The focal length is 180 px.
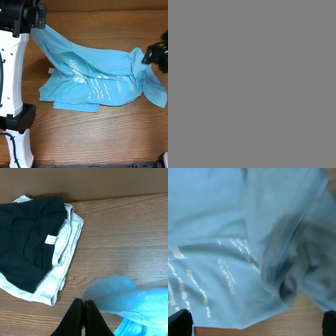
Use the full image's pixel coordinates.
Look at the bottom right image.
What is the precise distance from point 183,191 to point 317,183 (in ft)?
0.586

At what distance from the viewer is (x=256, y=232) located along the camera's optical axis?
23.1 centimetres

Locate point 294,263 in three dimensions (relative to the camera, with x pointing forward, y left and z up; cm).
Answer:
(22.2, -5.4, -1.5)

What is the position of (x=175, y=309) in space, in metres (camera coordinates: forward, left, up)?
(0.322, 0.138, -0.104)

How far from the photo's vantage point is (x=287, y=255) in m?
0.223

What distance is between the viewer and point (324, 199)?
19.9 cm

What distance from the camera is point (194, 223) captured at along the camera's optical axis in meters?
0.261

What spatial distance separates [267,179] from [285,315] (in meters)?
0.191

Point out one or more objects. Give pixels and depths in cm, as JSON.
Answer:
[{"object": "shirt", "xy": [209, 222], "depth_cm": 25.3}]

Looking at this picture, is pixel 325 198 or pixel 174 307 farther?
pixel 174 307

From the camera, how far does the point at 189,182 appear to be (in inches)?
9.62

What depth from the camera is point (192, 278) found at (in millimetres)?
292

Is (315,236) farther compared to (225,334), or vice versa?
(225,334)

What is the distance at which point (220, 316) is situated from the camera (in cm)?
29.9

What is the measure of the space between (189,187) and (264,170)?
4.25 inches

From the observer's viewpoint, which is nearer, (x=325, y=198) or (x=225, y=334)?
(x=325, y=198)

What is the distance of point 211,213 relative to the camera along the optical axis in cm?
24.9

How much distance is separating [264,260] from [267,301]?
70mm
